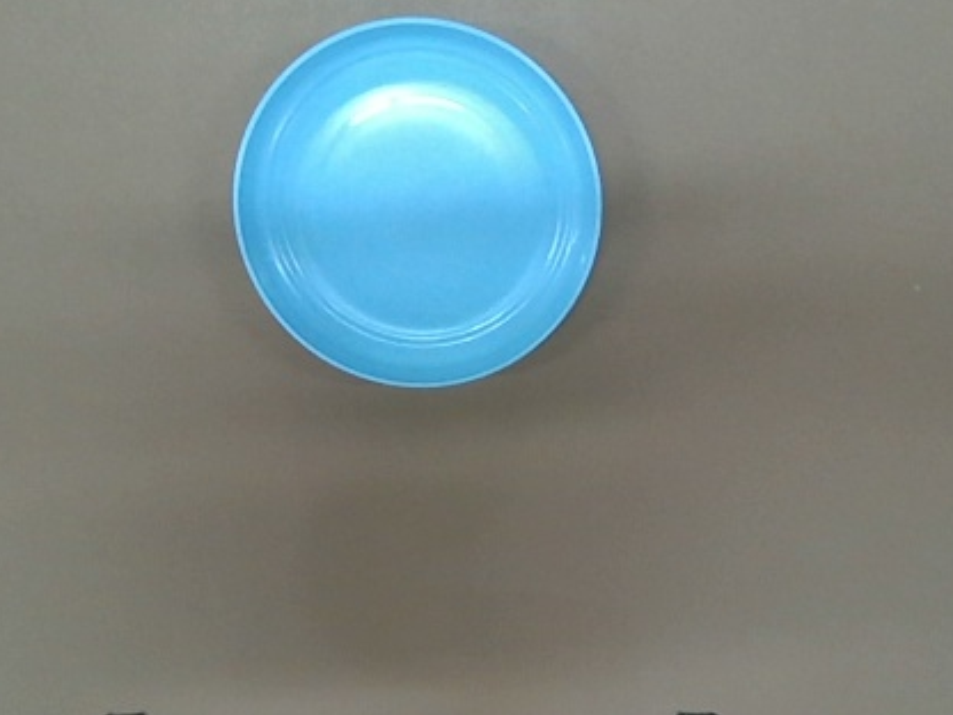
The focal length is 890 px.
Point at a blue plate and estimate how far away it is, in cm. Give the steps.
Position in the image: (422, 191)
Endpoints: (234, 202), (601, 202)
Span in pixels = 601 - 234 = 367 px
Actual span ≈ 19.7 cm
Depth = focal length · actual span / span in pixels = 890 · 19.7 / 367 = 47.8 cm
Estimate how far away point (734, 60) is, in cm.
47.6
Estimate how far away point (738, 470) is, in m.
0.560
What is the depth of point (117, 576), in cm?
58.3
